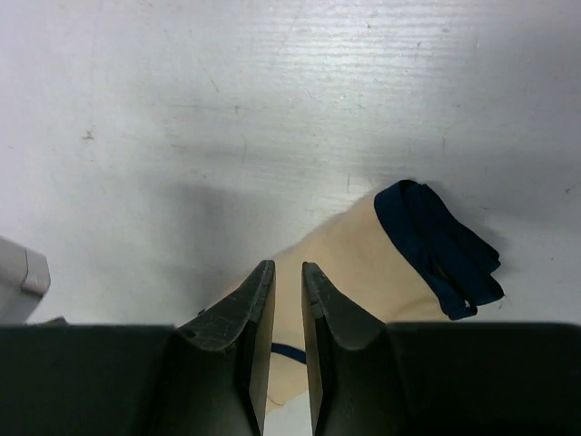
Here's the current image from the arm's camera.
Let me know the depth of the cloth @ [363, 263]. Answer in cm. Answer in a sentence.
The distance between the camera and the cloth @ [363, 263] comes out to 21.6 cm.

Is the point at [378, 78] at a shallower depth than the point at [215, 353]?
No.

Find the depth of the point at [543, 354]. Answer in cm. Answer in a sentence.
The camera is separated from the point at [543, 354] by 3.2 cm.

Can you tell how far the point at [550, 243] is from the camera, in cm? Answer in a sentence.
By my estimate, the point at [550, 243] is 17.0 cm from the camera.

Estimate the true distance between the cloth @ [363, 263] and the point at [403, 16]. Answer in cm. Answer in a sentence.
Taking depth into account, the cloth @ [363, 263] and the point at [403, 16] are 13.1 cm apart.

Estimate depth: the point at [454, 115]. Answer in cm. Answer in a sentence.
In this image, the depth of the point at [454, 115] is roughly 16.8 cm.

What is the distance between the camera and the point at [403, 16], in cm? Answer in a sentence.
The point at [403, 16] appears at a camera distance of 16.2 cm.

